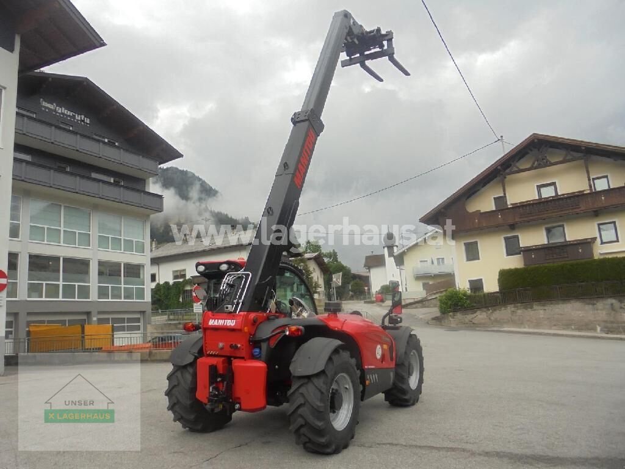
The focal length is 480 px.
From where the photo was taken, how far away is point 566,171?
28422 millimetres

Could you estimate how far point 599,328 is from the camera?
22.4 meters

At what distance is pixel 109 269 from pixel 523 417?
25359mm

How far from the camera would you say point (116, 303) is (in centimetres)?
2681

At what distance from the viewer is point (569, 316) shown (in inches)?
910

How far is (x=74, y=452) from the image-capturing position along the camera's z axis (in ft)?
16.3

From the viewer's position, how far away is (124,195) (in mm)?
27250

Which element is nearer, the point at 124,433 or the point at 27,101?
the point at 124,433

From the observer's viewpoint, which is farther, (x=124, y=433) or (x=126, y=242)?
(x=126, y=242)

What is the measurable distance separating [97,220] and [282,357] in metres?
24.6

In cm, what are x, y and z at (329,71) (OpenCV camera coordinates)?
(26, -241, 704)

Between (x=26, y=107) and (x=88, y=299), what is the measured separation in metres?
10.4

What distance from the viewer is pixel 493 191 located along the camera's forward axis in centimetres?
3077

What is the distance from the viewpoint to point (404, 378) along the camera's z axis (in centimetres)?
657

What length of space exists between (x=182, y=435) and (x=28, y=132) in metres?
22.1

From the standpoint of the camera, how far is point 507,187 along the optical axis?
3020 cm

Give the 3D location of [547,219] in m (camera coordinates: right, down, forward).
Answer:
(13.76, -0.88, 27.97)

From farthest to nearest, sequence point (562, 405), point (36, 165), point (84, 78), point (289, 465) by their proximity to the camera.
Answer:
point (84, 78) → point (36, 165) → point (562, 405) → point (289, 465)

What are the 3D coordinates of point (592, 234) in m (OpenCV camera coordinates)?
(15.74, 0.02, 26.77)

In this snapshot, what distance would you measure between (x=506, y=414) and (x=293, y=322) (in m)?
3.13

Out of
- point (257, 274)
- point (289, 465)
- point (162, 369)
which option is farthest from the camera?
point (162, 369)

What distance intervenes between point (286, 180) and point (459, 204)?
1083 inches

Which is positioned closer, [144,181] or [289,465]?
[289,465]
